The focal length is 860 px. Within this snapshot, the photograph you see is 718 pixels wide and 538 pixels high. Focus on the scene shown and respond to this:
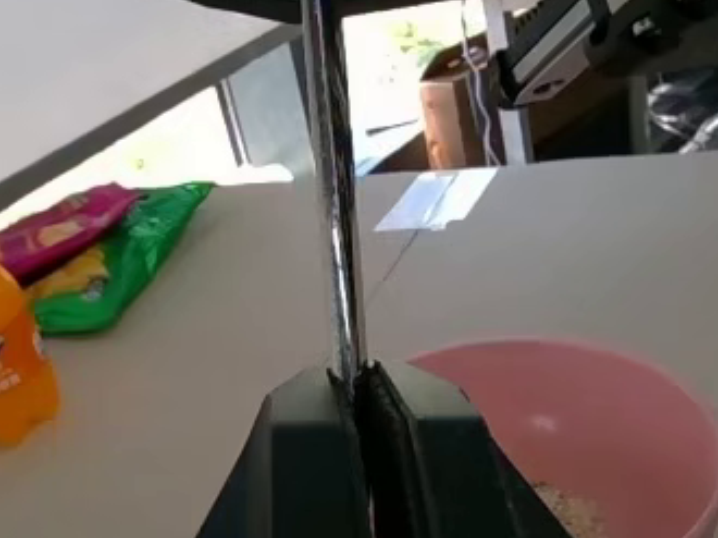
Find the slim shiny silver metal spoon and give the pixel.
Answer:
(329, 166)

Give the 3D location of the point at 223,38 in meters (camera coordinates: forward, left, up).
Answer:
(1.236, 0.198, 0.331)

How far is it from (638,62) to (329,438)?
0.253 ft

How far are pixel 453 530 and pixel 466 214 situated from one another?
53.8 centimetres

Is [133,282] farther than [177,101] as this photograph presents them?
No

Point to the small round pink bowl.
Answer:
[651,447]

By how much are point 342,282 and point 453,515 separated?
0.149 feet

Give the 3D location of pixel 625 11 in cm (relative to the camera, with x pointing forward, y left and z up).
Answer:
(11.6, -3.4, 3.3)

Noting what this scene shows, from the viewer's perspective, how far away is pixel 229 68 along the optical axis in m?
1.259

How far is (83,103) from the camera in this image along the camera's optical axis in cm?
98.0

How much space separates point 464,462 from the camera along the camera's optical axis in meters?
0.073

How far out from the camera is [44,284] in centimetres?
56.3

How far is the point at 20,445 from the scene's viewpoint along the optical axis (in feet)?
1.440

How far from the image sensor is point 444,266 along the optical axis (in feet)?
1.746

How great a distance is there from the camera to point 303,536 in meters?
0.065

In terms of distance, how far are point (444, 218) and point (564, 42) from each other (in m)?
0.461

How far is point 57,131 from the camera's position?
3.095 feet
